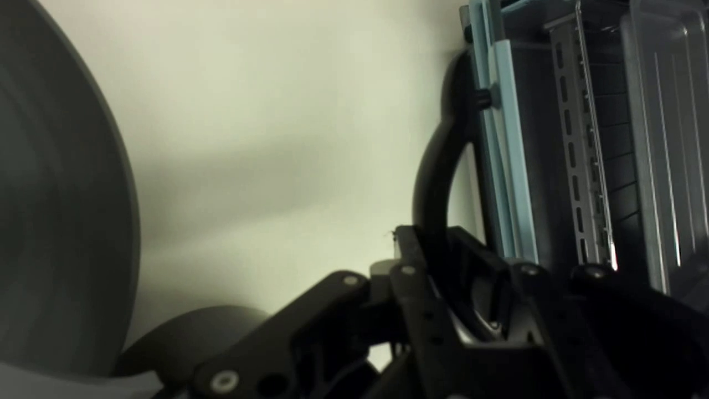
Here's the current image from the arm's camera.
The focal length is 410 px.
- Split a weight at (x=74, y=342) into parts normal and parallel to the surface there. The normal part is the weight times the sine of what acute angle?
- 47 deg.
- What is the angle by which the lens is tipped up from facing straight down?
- 35 deg.
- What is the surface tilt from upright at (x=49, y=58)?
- 40 deg.
